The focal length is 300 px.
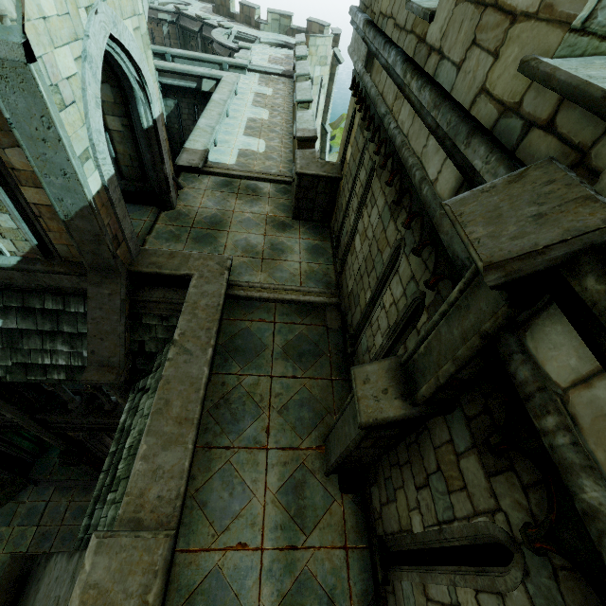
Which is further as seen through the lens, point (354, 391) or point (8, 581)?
point (8, 581)

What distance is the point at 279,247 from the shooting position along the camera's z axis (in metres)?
8.28

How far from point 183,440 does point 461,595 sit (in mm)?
3543

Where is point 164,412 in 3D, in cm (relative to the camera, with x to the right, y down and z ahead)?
(-207, 163, 453)

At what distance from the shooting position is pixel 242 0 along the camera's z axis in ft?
89.7

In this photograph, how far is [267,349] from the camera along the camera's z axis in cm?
624

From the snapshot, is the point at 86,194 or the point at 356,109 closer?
the point at 86,194

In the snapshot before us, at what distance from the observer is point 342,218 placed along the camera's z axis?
7684 millimetres

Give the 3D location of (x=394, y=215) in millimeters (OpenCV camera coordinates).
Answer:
(1322, -1267, 4383)

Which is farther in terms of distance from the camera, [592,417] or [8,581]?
[8,581]

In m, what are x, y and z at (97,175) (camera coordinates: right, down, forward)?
(-3.37, -2.09, 4.96)

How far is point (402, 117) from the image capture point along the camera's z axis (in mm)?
3781

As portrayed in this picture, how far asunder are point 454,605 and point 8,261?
8.47 metres

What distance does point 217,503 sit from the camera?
175 inches

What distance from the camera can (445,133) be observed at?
8.63ft

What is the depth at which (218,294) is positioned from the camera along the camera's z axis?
241 inches

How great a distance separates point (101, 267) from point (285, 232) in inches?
183

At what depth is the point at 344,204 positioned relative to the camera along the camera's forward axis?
7.64 meters

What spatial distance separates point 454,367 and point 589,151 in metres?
1.49

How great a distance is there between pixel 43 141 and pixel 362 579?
742 centimetres

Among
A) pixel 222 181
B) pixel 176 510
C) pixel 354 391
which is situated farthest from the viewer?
pixel 222 181

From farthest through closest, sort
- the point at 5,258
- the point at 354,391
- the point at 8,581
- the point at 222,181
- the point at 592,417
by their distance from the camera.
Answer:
the point at 222,181
the point at 5,258
the point at 8,581
the point at 354,391
the point at 592,417

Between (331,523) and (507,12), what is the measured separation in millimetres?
5881
